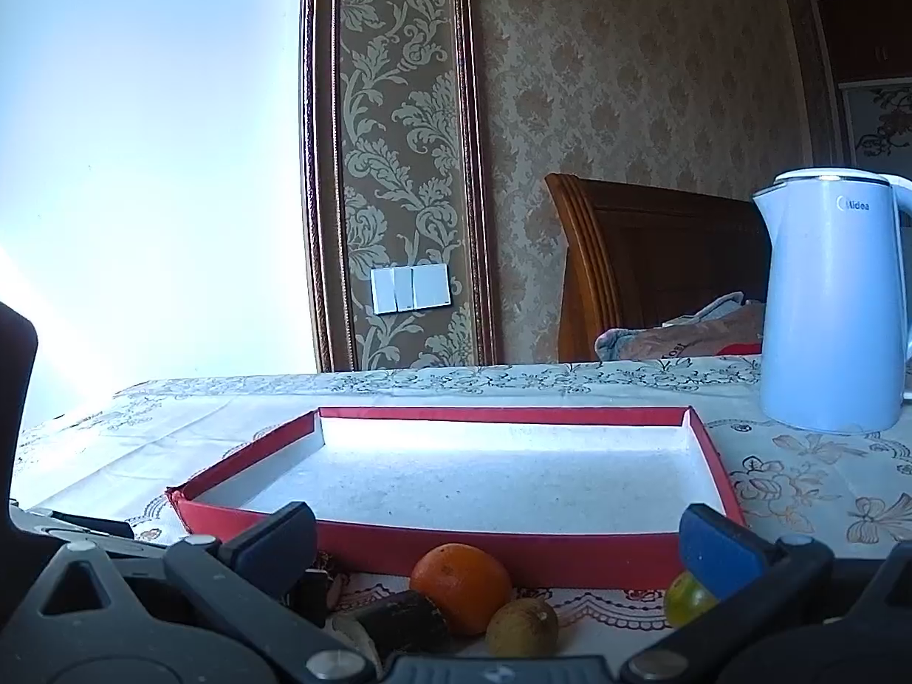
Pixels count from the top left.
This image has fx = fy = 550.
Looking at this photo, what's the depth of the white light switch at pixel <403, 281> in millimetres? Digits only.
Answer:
1093
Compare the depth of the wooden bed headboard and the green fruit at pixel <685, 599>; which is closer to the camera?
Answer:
green fruit
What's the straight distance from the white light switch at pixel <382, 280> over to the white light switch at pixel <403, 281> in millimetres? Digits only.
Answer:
48
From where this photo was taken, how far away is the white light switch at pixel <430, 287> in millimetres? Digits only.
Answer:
1131
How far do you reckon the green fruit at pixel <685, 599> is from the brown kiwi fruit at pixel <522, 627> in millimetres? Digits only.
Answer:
68
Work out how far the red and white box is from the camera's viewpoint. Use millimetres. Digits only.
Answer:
345
